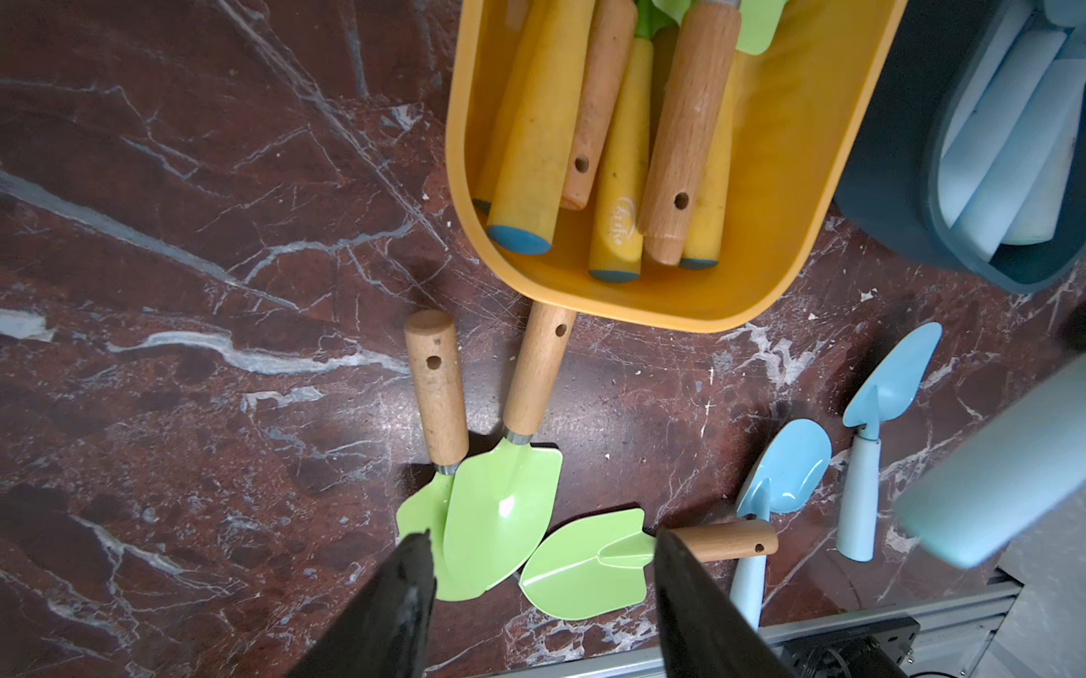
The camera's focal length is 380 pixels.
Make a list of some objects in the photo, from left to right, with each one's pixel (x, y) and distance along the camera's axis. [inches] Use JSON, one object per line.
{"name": "green garden trowel", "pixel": [431, 339], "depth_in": 6.6}
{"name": "green garden trowel", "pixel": [501, 500], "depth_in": 9.3}
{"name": "yellow handled tool", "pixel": [523, 213], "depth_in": 5.4}
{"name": "green garden trowel", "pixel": [591, 566], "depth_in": 11.1}
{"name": "yellow handled tool", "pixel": [615, 251], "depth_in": 6.9}
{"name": "yellow handled tool", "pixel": [701, 250], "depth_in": 7.5}
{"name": "light blue garden trowel", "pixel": [796, 460], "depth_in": 11.5}
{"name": "yellow plastic bin", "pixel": [803, 101], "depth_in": 7.1}
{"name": "dark blue plastic bin", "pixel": [887, 186], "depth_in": 7.9}
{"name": "light blue garden trowel", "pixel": [893, 386], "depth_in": 12.0}

